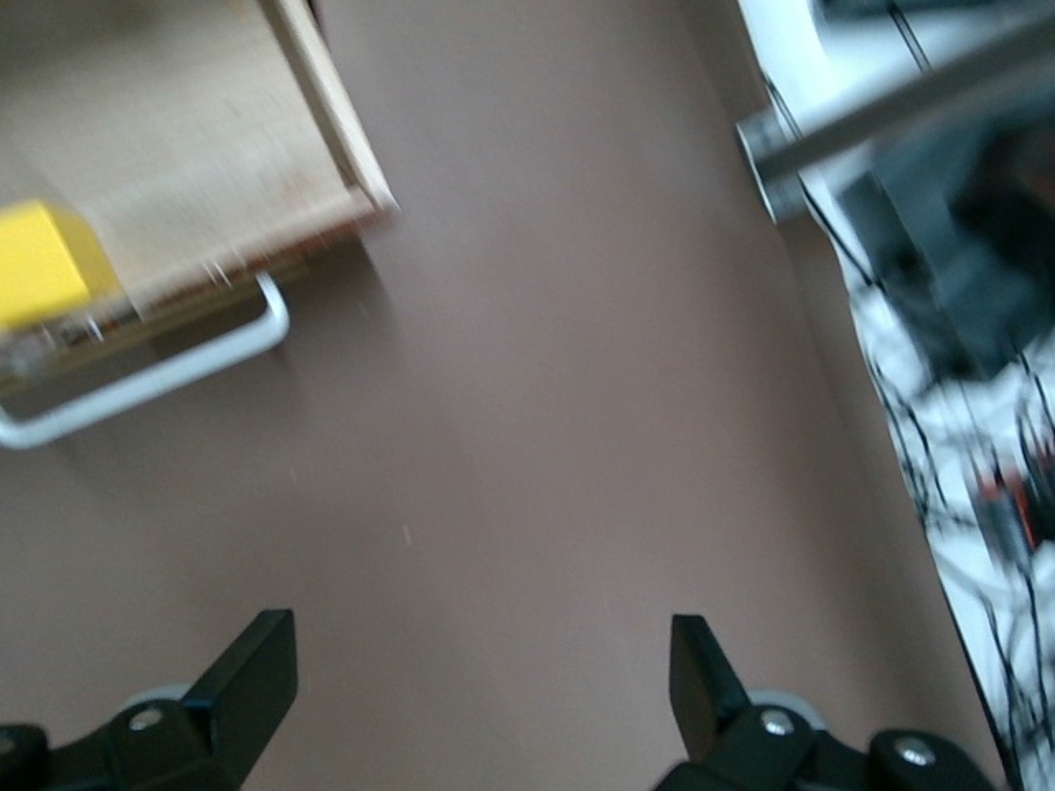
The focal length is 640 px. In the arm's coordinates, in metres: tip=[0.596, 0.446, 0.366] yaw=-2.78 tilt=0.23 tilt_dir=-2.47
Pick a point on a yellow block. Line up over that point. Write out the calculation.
Yellow block: pixel (56, 271)
Spot straight below the gripper: (415, 451)
Gap right in the image ≈ -0.184 m
Gap up in the image ≈ 0.120 m
Image right, in the arm's axes = (cos(yaw), sin(yaw)) = (cos(-2.78), sin(-2.78)) = (-0.935, -0.354)
Image up, in the arm's axes = (-sin(yaw), cos(yaw)) = (0.354, -0.935)
Move = gap right · image right + gap up · image up = -0.184 · (-0.935, -0.354) + 0.120 · (0.354, -0.935) = (0.215, -0.047) m
Goal = tip + move = (0.596, 0.446) + (0.215, -0.047) = (0.811, 0.399) m
Distance to move = √(0.215² + (-0.047)²) = 0.220 m
Lined up already (within 0.02 m)? 0.220 ≥ 0.02, so no
